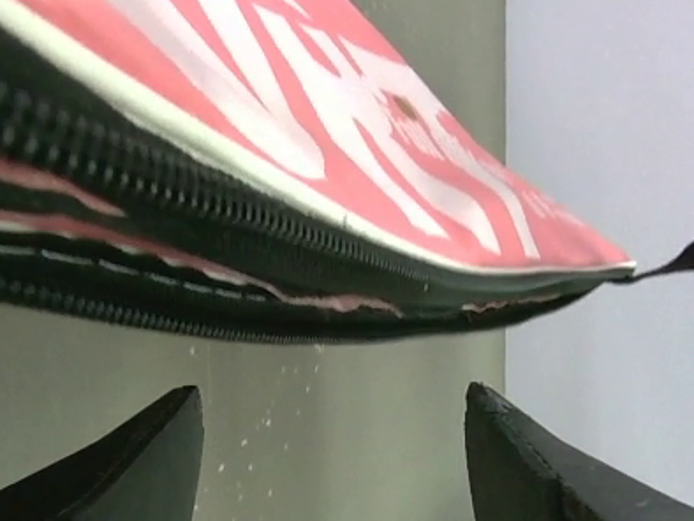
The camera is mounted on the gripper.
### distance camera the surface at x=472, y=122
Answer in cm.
52.3

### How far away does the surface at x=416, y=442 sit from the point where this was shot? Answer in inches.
16.6

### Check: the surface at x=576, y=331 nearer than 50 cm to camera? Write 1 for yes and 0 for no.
0

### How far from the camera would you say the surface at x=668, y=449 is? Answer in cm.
59.0

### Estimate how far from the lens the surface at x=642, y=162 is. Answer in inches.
24.1

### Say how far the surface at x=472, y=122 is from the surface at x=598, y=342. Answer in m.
0.240

